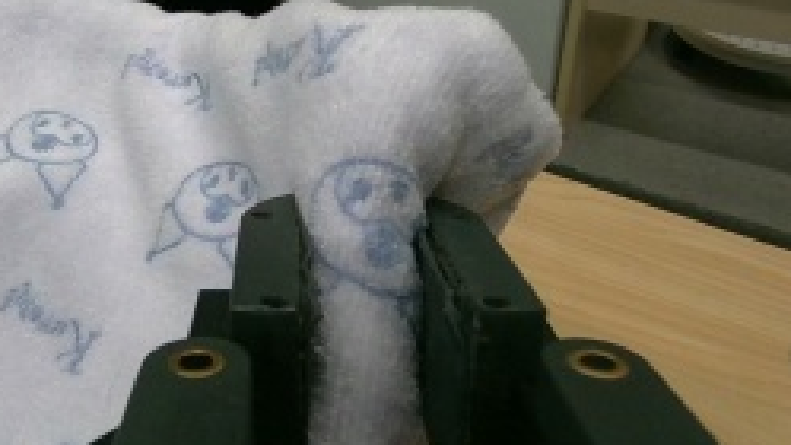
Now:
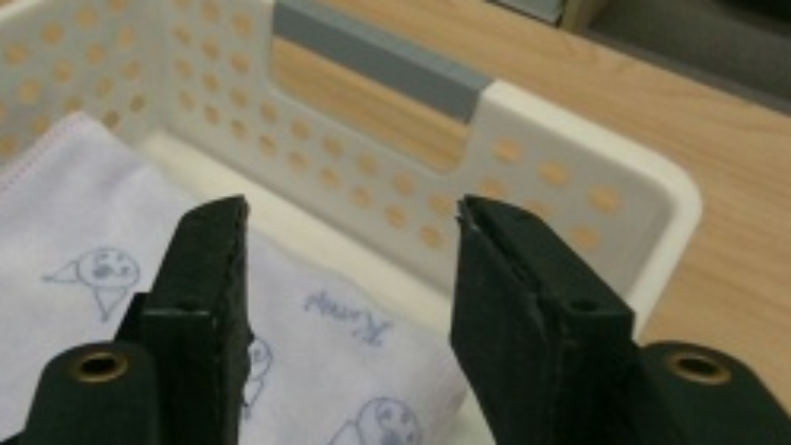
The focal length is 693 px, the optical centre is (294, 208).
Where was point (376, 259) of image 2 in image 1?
hidden
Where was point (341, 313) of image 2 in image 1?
hidden
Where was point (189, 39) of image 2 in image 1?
hidden
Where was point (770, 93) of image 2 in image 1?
[755, 163]
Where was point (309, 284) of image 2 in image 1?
hidden
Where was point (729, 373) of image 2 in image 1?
on the gripper
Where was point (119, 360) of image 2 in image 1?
on the gripper
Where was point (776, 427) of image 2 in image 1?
on the gripper
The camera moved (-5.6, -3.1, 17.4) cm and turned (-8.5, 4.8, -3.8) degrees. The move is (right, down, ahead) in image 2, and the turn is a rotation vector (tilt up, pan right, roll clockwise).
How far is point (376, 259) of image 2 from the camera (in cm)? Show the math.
Same point in image 1: hidden, so can't triangulate
Depth ≈ 25.8 cm
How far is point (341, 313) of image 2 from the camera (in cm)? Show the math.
Same point in image 1: hidden, so can't triangulate
Depth ≈ 21.5 cm
